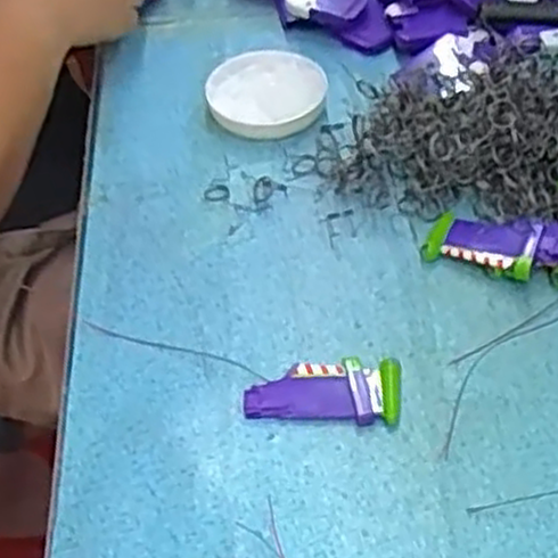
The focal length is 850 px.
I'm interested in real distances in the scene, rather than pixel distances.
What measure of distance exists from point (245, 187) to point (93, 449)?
231 millimetres

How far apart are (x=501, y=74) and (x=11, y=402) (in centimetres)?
48.4

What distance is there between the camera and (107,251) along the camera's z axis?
23.61 inches

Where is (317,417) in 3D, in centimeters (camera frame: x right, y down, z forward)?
(2.2, 8.1, 49.0)

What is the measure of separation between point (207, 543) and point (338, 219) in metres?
0.250

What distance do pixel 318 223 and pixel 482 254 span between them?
0.117 metres

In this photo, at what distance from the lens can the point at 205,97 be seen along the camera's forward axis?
689 millimetres

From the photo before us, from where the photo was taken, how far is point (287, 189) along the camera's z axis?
24.67 inches

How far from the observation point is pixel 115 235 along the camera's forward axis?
24.01 inches

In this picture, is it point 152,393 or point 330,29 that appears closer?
point 152,393

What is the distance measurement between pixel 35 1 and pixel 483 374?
0.434 meters

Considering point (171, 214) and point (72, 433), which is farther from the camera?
point (171, 214)

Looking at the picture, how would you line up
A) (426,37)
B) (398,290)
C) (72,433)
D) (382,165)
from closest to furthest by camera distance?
(72,433) < (398,290) < (382,165) < (426,37)

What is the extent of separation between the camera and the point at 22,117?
635 mm

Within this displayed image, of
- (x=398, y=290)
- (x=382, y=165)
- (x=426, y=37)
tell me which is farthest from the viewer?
(x=426, y=37)

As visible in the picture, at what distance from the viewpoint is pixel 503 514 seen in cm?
43.8

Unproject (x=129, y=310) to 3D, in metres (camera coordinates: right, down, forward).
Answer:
(-0.096, 0.022, 0.562)

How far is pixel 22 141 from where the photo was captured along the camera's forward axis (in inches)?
24.94

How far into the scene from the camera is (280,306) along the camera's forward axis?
1.816 ft

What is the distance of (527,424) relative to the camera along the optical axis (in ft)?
1.561

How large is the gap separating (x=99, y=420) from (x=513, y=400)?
243 millimetres

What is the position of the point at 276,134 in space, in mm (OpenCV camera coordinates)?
(-1, -106, 665)

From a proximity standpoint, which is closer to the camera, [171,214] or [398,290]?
[398,290]
